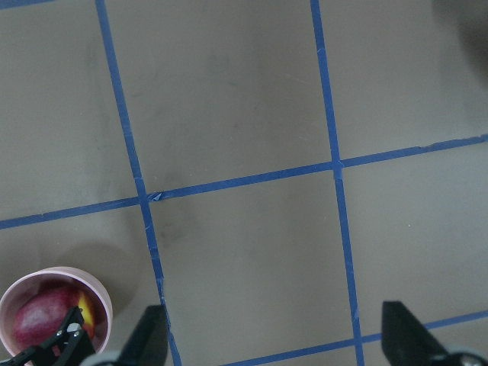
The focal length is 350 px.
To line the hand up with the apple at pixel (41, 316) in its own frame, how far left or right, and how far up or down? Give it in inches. 8.9 inches left / 4.0 inches down
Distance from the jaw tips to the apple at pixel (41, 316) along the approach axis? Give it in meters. 0.195 meters
